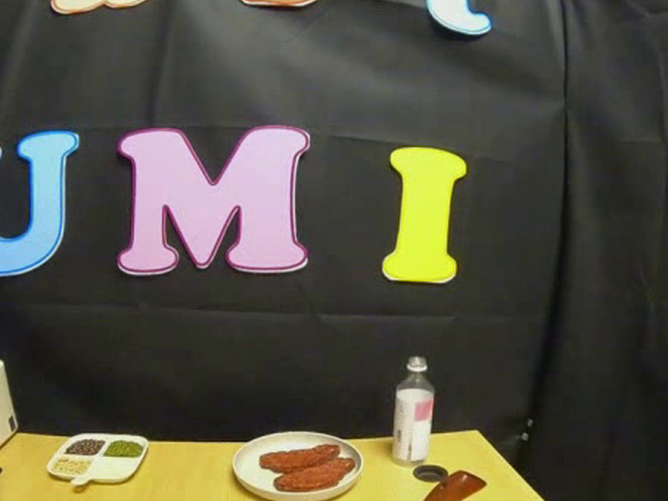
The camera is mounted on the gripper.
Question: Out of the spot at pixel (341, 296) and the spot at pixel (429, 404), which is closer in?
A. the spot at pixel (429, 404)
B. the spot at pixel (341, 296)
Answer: A

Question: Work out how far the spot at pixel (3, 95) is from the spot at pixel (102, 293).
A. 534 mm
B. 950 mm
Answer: A

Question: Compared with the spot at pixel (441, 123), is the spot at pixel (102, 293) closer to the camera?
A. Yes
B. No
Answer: A

